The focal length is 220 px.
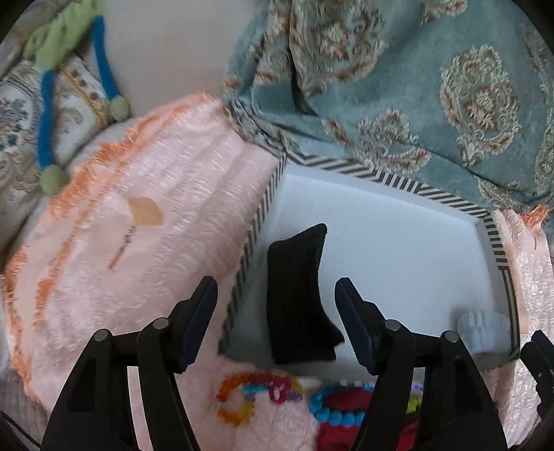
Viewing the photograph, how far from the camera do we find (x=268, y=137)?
1.018 feet

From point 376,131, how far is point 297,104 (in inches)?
5.51

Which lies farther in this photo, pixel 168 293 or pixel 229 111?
pixel 229 111

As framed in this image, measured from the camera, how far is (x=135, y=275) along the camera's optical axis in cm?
18.9

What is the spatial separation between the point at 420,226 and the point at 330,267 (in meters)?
0.14

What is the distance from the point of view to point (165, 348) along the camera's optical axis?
0.201ft

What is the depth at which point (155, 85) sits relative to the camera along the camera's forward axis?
0.40 meters

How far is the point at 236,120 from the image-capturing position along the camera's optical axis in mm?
318

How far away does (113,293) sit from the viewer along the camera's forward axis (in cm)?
17.2

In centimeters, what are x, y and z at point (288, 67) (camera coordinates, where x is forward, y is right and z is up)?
(27.9, 1.8, 24.7)

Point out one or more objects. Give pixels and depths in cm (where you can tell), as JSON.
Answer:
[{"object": "pink quilt", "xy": [153, 216], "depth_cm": 23.3}, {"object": "green-and-blue plush toy", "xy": [47, 88]}]

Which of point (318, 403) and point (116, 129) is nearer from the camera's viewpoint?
point (318, 403)

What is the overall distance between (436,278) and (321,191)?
0.17m

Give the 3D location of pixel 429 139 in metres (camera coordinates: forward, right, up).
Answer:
(0.287, 0.260, 0.147)

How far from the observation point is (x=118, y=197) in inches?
9.52

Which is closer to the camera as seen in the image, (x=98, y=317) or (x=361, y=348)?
(x=361, y=348)

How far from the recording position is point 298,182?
0.27m

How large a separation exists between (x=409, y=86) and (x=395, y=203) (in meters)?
0.21
